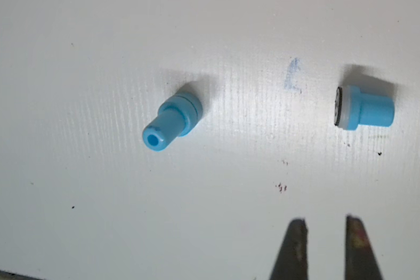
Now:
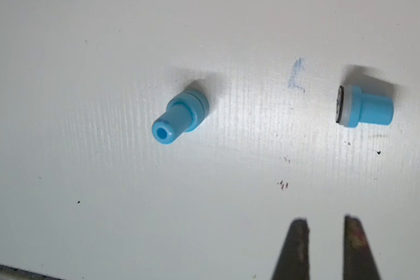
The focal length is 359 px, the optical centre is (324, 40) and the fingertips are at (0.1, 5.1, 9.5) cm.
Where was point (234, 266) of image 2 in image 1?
[232, 269]
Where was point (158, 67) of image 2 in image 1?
[147, 69]
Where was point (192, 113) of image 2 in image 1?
[184, 117]
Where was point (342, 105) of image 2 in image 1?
[341, 108]
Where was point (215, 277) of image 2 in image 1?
[214, 279]
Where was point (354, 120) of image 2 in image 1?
[353, 123]
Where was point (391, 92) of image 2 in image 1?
[391, 91]
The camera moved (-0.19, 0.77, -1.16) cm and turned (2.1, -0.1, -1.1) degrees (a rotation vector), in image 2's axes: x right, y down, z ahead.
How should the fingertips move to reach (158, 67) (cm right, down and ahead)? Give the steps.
Match in image 1: (147, 69)
Lens distortion: small
Without the rotation = (147, 69) rotated by (-2.1, 0.1, 1.1) degrees = (147, 79)
Disparity in y = 79 - 67 = 12 px
Pixels from centre = 79 - 40 = 39 px
Depth = (focal length · move down - pixels from centre · move ahead) / disparity = (359 · 0.77 - 39 · (-1.16)) / 12 = (276.43 - (-45.24)) / 12 = 321.67 / 12 = 26.8 cm
Right of the camera ≈ -12.5 cm
Down from the camera ≈ 1.9 cm
From the fingertips = (right, down, depth) - fingertips = (-12.5, 1.9, 26.8) - (0.1, 5.1, 9.5) = (-12.6, -3.2, 17.3) cm
Would closing now pinch that exact spot? no
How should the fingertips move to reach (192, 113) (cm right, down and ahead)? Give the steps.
Match in image 1: (184, 117)
Lens distortion: small
Without the rotation = (184, 117) rotated by (-2.1, 0.1, 1.1) degrees = (182, 128)
Disparity in y = 128 - 113 = 15 px
Pixels from centre = 128 - 40 = 88 px
Depth = (focal length · move down - pixels from centre · move ahead) / disparity = (359 · 0.77 - 88 · (-1.16)) / 15 = (276.43 - (-102.08)) / 15 = 378.51 / 15 = 25.2 cm
Right of the camera ≈ -9.4 cm
Down from the camera ≈ 4.8 cm
From the fingertips = (right, down, depth) - fingertips = (-9.4, 4.8, 25.2) - (0.1, 5.1, 9.5) = (-9.5, -0.3, 15.7) cm
Would closing now pinch that exact spot? no
